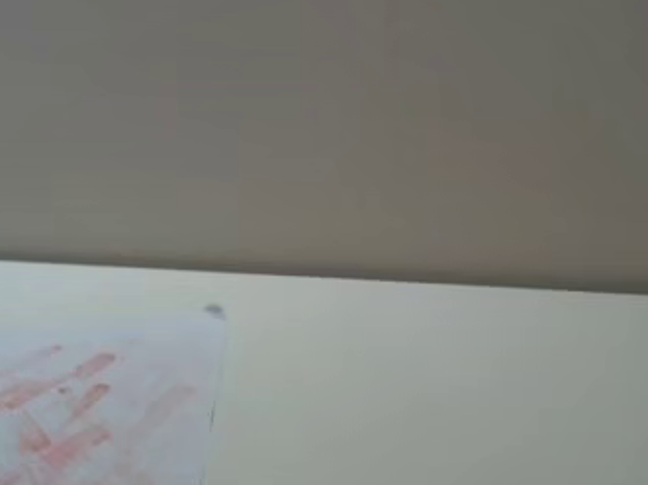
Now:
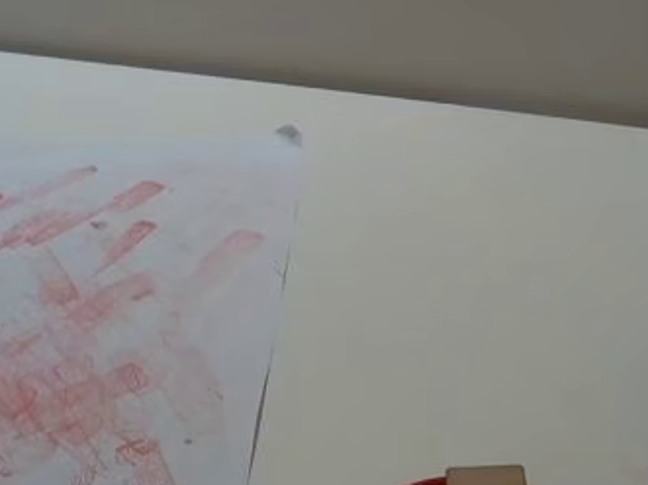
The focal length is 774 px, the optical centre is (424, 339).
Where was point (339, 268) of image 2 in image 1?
[254, 408]
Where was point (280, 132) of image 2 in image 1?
[207, 309]
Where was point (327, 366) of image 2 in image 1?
[246, 479]
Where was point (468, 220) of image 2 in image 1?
[353, 364]
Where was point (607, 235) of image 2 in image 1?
[457, 367]
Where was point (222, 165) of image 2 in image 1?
[161, 337]
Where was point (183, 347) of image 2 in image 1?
[134, 474]
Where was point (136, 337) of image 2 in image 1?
[96, 470]
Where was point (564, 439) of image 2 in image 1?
out of view
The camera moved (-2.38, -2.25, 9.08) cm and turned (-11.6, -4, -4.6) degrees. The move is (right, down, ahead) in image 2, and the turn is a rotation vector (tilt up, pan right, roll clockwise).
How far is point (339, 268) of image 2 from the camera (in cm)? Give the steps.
Same point in image 1: (254, 408)
Lens distortion: small
Corrected for the turn = (254, 408) rotated by (11.6, 4, 4.6) degrees = (311, 239)
Parallax in y = 239 − 268 = -29 px
Pixels from centre = 239 − 339 = -100 px
Depth = (focal length × move down − pixels from centre × move ahead) ÷ parallax = (774 × (-2.25) − (-100) × 9.08) ÷ (-29) = (-1741.5 − (-908)) ÷ (-29) = -833.5 ÷ (-29) = 28.7 cm
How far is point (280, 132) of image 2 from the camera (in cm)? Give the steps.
Same point in image 1: (207, 309)
Lens distortion: small
Corrected for the turn = (207, 309) rotated by (11.6, 4, 4.6) degrees = (268, 135)
Parallax in x = 268 − 280 = -12 px
Pixels from centre = 268 − 424 = -156 px
Depth = (focal length × move right − pixels from centre × move ahead) ÷ parallax = (774 × (-2.38) − (-156) × 9.08) ÷ (-12) = (-1842.12 − (-1416.48)) ÷ (-12) = -425.64 ÷ (-12) = 35.5 cm
